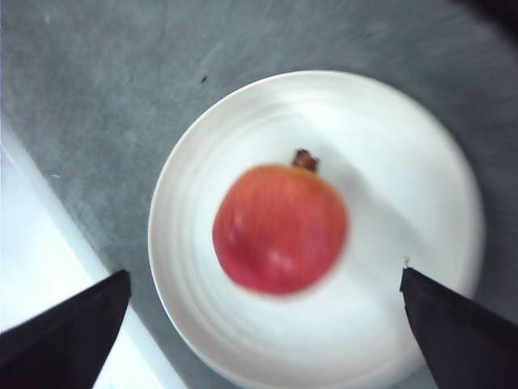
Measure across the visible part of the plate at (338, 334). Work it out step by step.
True size ≈ 21.2 cm
Edge pixels: (149, 229), (482, 229)
Apparent size = 482 - 149 = 333 px
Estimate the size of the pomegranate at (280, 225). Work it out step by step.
True size ≈ 7.3 cm
Edge pixels: (221, 266), (336, 189)
Apparent size = √((336 - 221)² + (266 - 189)²) = 138 px
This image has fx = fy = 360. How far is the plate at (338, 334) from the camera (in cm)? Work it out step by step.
Depth = focal length × true size / apparent size = 360 × 21.2 / 333 = 22.9 cm
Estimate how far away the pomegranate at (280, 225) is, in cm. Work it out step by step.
Depth = focal length × true size / apparent size = 360 × 7.3 / 138 = 19.0 cm
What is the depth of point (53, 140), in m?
0.310
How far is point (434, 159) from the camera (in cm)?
21.6
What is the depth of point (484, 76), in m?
0.226
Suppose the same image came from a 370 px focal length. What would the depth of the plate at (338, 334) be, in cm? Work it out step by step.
Depth = focal length × true size / apparent size = 370 × 21.2 / 333 = 23.6 cm
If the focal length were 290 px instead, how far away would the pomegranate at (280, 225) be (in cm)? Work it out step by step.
Depth = focal length × true size / apparent size = 290 × 7.3 / 138 = 15.3 cm
